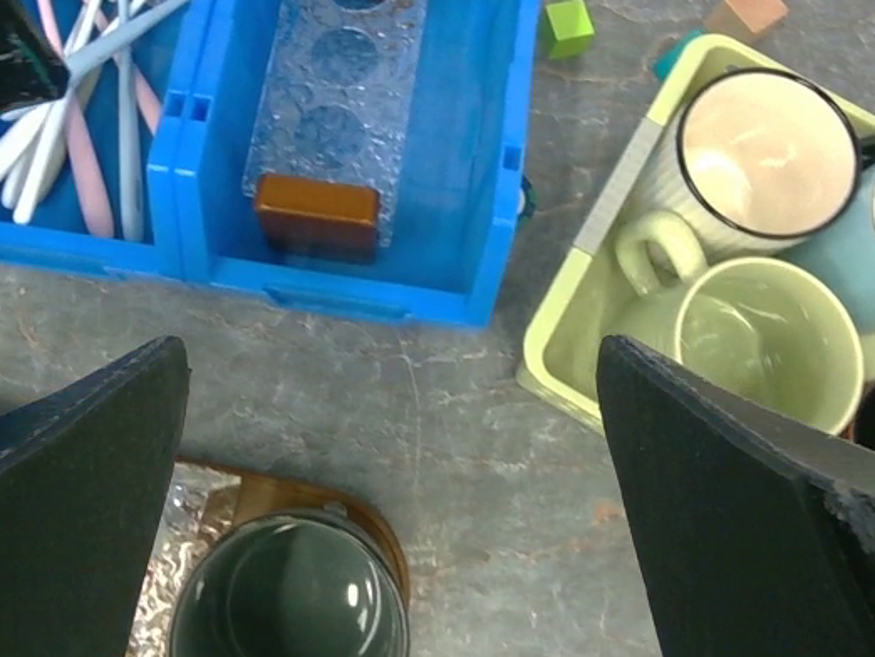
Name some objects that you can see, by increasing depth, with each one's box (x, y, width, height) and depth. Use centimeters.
- brown wooden cube: [253, 174, 126, 89]; 34.3 cm
- white mug: [635, 69, 227, 191]; 34.7 cm
- green mug: [610, 211, 253, 223]; 39.5 cm

